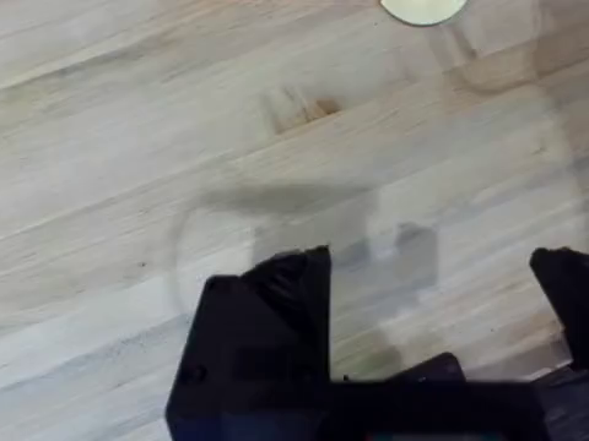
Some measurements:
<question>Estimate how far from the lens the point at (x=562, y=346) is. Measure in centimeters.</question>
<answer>48.3 cm.</answer>
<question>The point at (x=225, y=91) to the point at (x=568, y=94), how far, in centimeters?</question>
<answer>38.0 cm.</answer>
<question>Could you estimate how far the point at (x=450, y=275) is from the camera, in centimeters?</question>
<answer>48.0 cm.</answer>
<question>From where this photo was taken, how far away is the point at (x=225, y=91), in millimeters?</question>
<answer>474 mm.</answer>
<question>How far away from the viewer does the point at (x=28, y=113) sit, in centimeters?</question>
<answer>47.0 cm.</answer>
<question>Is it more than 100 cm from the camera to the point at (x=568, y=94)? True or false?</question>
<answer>False.</answer>
